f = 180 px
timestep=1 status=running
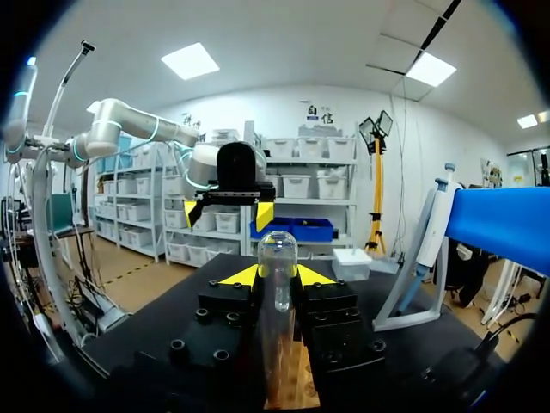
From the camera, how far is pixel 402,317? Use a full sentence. In camera coordinates, pixel 402,317 has a depth of 0.24 m.
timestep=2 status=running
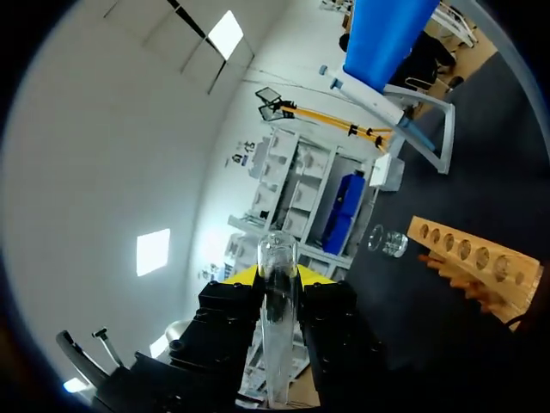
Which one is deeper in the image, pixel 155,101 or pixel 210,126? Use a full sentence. Depth comparison of pixel 210,126 and pixel 155,101: the farther is pixel 210,126.
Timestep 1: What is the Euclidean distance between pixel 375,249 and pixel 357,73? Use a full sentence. distance from pixel 375,249 to pixel 357,73 is roughly 2.20 m
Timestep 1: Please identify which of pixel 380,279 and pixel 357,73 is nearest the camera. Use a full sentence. The nearer to the camera, of pixel 380,279 and pixel 357,73, is pixel 380,279.
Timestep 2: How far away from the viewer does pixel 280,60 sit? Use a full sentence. Pixel 280,60 lies at roughly 2.33 m from the camera.
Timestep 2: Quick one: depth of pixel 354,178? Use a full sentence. The depth of pixel 354,178 is 1.69 m.
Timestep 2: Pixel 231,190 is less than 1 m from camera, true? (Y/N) N
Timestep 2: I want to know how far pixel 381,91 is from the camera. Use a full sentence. The camera sees pixel 381,91 at a depth of 0.21 m.
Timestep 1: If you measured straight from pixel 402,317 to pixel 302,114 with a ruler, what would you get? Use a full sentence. The estimated distance from pixel 302,114 to pixel 402,317 is 2.49 m.
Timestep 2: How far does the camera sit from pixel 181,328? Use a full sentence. The depth of pixel 181,328 is 0.45 m.
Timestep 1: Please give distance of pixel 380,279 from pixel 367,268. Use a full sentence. In the real scene, pixel 380,279 and pixel 367,268 are separated by 0.07 m, point to point.
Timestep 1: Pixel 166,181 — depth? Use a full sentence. The scene depth at pixel 166,181 is 1.94 m.
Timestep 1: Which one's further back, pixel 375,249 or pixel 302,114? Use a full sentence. Checking pixel 375,249 against pixel 302,114, the farther from the camera turns out to be pixel 302,114.
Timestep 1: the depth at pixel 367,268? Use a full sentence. Seen from the camera, pixel 367,268 lies at a depth of 0.46 m.
